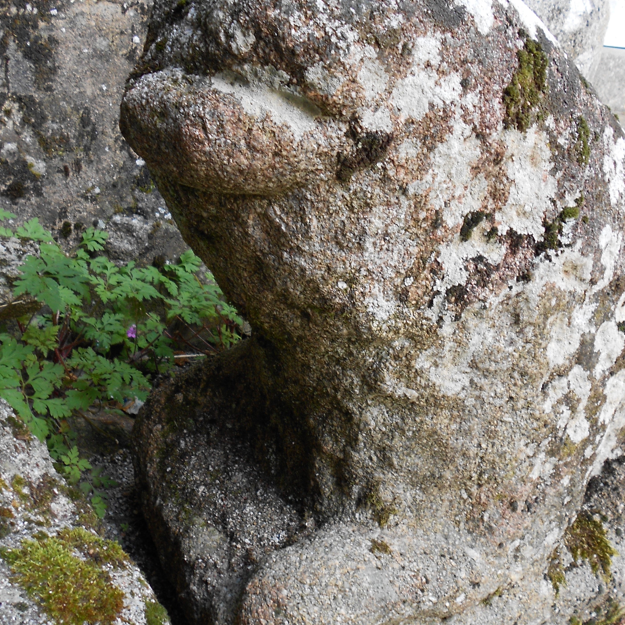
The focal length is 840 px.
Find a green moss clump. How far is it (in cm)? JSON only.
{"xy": [65, 583], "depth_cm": 58.8}
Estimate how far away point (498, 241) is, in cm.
63.8
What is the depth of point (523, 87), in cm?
61.1
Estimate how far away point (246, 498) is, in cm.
80.5
